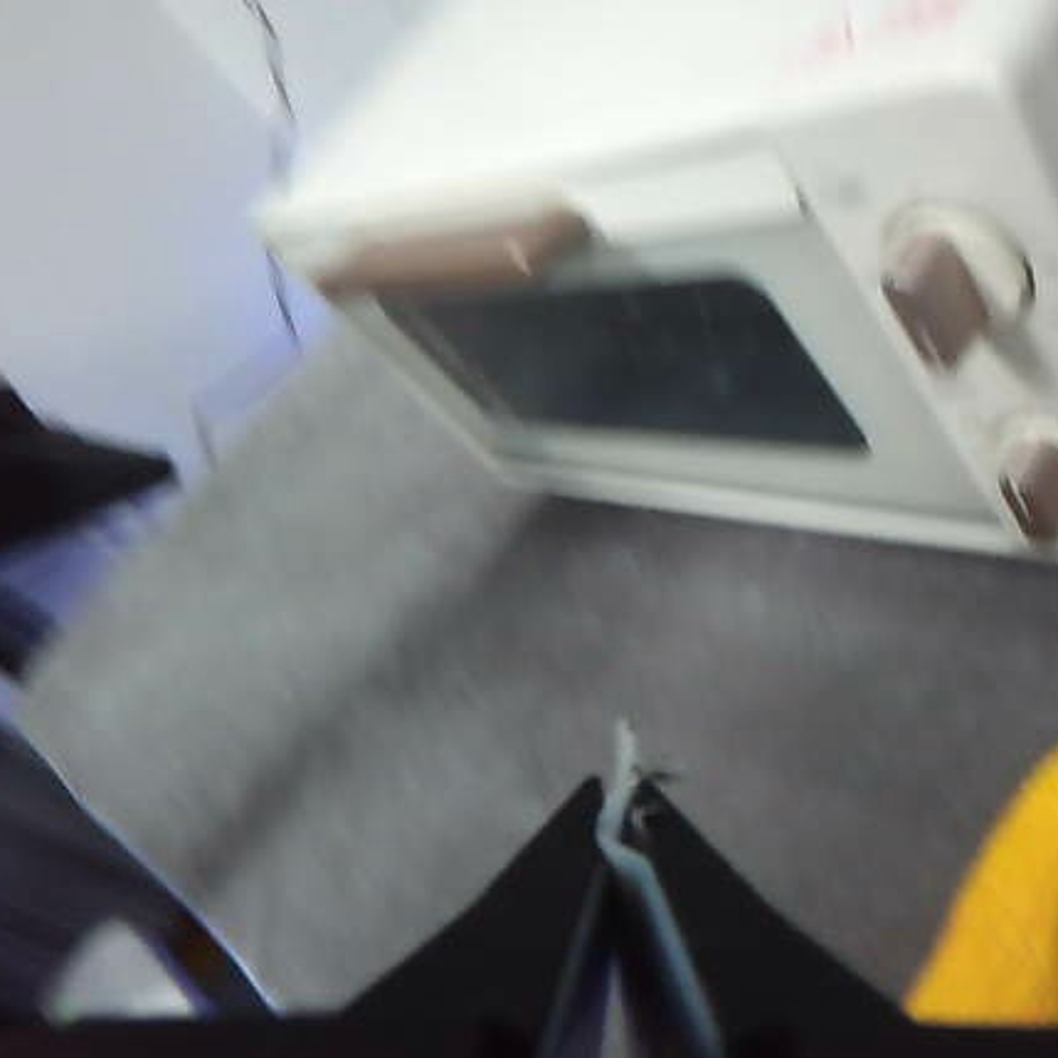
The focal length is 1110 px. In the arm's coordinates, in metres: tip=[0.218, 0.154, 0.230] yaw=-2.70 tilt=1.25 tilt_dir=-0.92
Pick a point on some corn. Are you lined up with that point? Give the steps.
Corn: at (1046, 884)
Spot straight below the gripper: below the image
Error right in the image ≈ 0.024 m
Error up in the image ≈ 0.081 m
Image right, in the arm's axes = (cos(yaw), sin(yaw)) = (cos(-2.70), sin(-2.70)) = (-0.904, -0.427)
Image up, in the arm's axes = (-sin(yaw), cos(yaw)) = (0.427, -0.904)
Move = error right × image right + error up × image up = 0.024 × (-0.904, -0.427) + 0.081 × (0.427, -0.904) = (0.013, -0.083) m
New position = tip + move = (0.218, 0.154) + (0.013, -0.083) = (0.231, 0.071) m
Length of the move = √(0.013² + (-0.083)²) = 0.084 m
Lined up (within 0.02 m)? 0.084 ≥ 0.02, so no
